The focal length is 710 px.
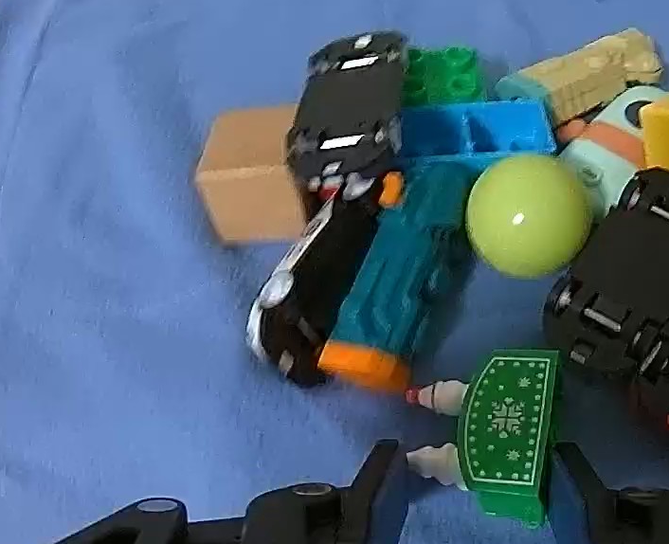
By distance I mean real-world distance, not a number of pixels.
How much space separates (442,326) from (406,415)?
0.028 m

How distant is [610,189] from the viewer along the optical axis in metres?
0.191

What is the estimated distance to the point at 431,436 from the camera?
6.61 inches

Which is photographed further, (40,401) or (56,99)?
(56,99)

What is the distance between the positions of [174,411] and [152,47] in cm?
16.7

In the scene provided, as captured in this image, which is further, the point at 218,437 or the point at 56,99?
the point at 56,99

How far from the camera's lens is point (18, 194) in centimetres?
24.4

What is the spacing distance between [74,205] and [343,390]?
12.1 cm

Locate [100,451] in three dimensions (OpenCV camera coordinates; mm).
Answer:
(-65, 47, 181)

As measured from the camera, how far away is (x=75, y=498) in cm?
17.5

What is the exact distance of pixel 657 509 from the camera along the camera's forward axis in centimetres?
8.9

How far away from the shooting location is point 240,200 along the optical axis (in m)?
0.197

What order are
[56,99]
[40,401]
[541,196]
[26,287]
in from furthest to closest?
[56,99]
[26,287]
[40,401]
[541,196]

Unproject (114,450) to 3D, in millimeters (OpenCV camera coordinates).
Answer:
(-61, 47, 180)

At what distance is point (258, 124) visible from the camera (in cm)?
20.0

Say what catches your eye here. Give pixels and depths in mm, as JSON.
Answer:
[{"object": "blue cloth", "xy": [96, 194], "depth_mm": 235}]

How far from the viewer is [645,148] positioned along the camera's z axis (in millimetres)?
193

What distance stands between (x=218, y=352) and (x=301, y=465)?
0.135ft
